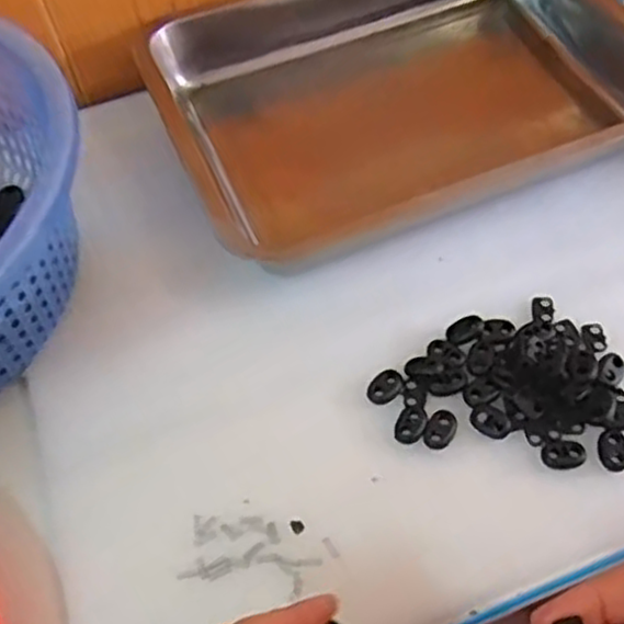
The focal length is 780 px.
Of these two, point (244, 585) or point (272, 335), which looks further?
point (272, 335)

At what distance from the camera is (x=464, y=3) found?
2.024ft

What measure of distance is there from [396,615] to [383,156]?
31.4cm

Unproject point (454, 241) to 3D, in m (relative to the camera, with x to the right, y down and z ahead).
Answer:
(0.087, -0.043, 0.474)

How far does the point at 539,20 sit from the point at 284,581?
44.8cm

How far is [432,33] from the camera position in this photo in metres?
0.609

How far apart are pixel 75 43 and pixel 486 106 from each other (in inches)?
11.52

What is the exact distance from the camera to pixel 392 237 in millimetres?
484

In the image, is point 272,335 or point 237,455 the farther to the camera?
point 272,335

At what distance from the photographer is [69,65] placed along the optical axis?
1.898 ft

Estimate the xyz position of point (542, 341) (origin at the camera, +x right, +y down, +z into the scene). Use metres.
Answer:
(0.126, 0.016, 0.421)

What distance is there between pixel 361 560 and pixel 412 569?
0.025 meters

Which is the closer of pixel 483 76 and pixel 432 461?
pixel 432 461

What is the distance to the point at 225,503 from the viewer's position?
0.389 meters

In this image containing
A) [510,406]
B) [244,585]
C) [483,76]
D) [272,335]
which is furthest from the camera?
[483,76]

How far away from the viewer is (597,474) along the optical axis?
0.379 m

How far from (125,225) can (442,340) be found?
0.217 metres

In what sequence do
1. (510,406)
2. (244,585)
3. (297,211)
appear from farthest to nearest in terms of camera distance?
1. (297,211)
2. (510,406)
3. (244,585)

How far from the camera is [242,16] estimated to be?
574mm

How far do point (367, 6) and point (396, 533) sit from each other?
1.348 feet

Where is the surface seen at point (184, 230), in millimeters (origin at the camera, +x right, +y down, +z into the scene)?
(-79, -50, 501)

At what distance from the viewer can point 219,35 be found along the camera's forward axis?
569 millimetres

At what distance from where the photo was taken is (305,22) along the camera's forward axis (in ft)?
1.951
